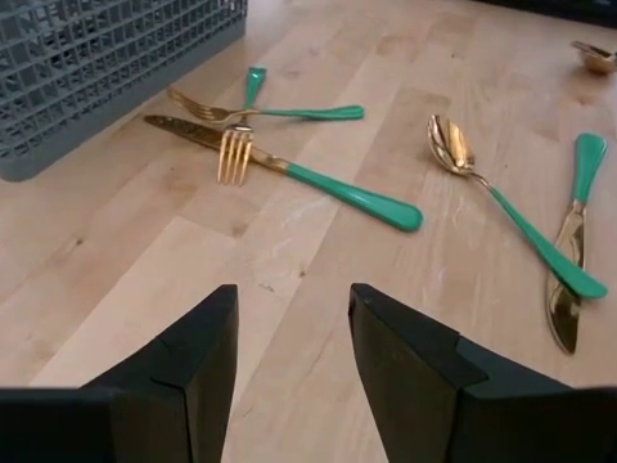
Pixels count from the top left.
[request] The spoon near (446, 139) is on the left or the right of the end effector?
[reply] Right
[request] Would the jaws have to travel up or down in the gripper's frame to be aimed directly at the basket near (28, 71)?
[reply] Up
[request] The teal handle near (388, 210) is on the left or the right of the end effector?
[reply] Right
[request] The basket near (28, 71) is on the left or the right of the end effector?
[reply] Left
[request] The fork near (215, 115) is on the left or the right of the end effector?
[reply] Left
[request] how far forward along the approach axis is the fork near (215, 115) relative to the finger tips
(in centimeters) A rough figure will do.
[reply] 24 cm
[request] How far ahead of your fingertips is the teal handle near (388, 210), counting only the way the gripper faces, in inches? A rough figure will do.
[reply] 7 in
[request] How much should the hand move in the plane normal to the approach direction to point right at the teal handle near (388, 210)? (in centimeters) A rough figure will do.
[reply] 8 cm right, 2 cm down
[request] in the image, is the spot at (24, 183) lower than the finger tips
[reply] No
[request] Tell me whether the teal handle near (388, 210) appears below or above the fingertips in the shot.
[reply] Above
